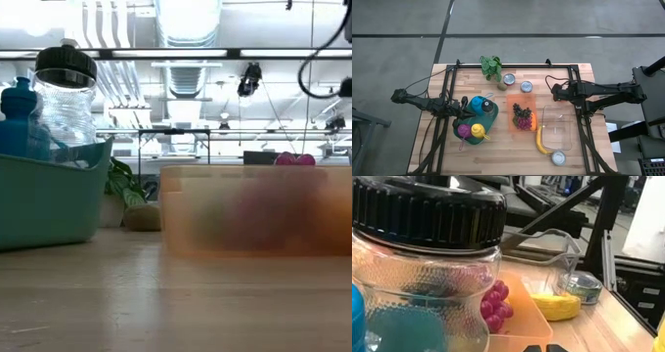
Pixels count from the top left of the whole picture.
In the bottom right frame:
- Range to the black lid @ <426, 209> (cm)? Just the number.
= 12.2
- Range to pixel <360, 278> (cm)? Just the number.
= 13.7
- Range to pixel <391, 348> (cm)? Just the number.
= 14.1
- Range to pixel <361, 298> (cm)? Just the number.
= 10.1
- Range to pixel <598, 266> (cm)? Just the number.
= 78.1
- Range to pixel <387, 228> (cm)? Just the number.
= 12.4
